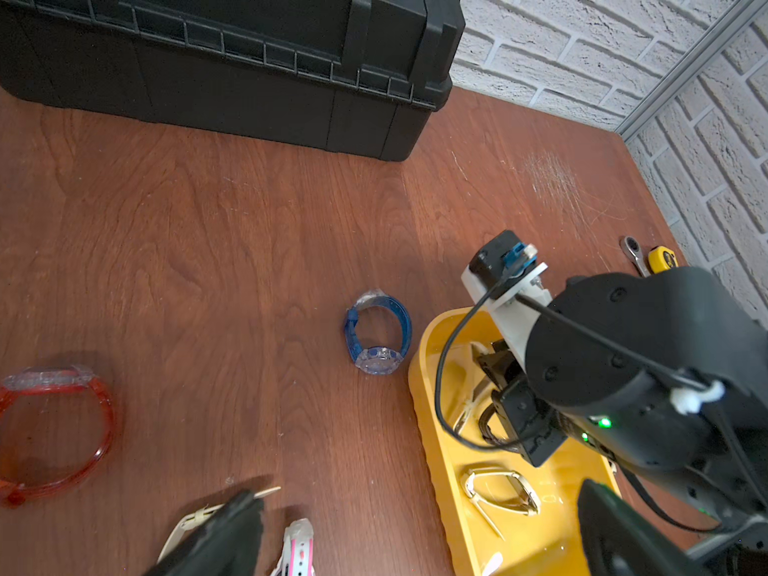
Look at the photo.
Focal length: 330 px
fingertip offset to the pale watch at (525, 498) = 10 cm right, 21 cm down and 15 cm forward
